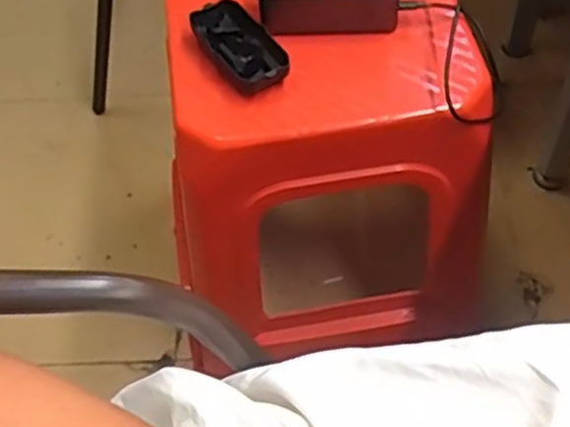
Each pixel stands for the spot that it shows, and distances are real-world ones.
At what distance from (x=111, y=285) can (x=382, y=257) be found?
2.648ft

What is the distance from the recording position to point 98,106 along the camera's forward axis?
1.398 meters

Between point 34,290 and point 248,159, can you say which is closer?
point 34,290

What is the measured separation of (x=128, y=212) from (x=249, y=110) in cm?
63.9

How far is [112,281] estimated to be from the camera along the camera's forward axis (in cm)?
42.5

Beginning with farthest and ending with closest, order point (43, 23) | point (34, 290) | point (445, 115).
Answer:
1. point (43, 23)
2. point (445, 115)
3. point (34, 290)

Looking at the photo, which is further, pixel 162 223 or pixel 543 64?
pixel 543 64

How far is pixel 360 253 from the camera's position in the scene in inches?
46.76

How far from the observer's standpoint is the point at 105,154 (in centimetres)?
133.7

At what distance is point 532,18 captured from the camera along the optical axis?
1365mm

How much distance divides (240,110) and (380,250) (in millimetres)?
567

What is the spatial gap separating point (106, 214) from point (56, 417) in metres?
0.989

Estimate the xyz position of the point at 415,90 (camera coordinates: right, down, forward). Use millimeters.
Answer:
(119, -113, 673)

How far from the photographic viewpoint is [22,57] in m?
1.461

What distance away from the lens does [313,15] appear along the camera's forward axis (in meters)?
0.706

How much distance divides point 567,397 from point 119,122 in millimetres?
1146

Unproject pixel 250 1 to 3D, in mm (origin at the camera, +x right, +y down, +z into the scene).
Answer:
(-36, -227, 794)

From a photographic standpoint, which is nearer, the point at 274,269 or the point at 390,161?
the point at 390,161

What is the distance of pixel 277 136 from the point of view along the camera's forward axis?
2.157ft

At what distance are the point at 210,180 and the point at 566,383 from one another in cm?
40.8

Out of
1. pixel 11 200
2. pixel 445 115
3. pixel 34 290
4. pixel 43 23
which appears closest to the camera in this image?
pixel 34 290

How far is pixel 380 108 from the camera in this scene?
0.675 m

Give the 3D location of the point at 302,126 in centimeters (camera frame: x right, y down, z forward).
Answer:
(1.5, -7.7, 65.7)
